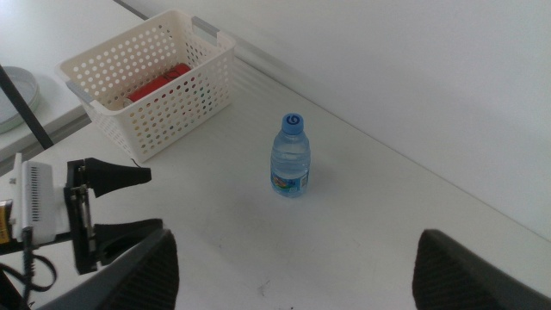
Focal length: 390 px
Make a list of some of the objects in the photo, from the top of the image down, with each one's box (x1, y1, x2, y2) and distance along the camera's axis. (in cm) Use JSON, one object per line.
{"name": "white plastic basket", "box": [56, 9, 235, 162], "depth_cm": 72.7}
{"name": "red object", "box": [127, 64, 191, 102], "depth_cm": 84.3}
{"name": "clear plastic water bottle", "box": [270, 114, 311, 197], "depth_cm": 57.9}

